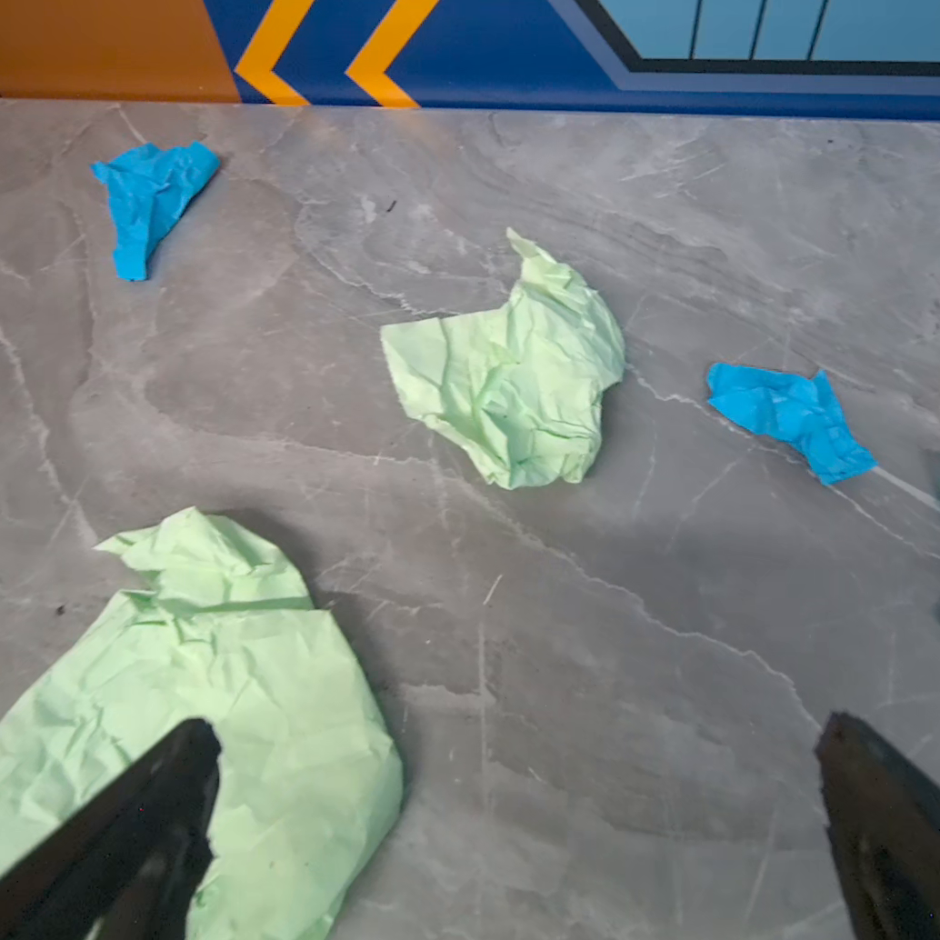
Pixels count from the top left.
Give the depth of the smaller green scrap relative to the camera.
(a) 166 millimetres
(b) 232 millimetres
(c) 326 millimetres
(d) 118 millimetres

b

